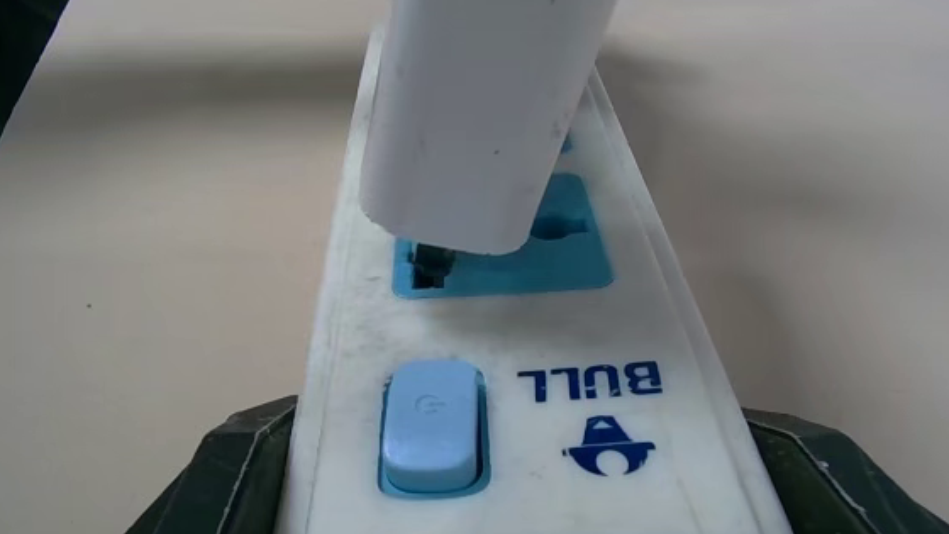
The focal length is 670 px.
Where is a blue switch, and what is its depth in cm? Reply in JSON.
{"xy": [434, 431], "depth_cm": 7.4}
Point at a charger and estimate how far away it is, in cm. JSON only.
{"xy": [492, 78], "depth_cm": 6.9}
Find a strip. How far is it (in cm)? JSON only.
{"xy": [534, 494], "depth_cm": 7.2}
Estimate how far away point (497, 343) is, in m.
0.085
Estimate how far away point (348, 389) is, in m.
0.082
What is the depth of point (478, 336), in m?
0.086
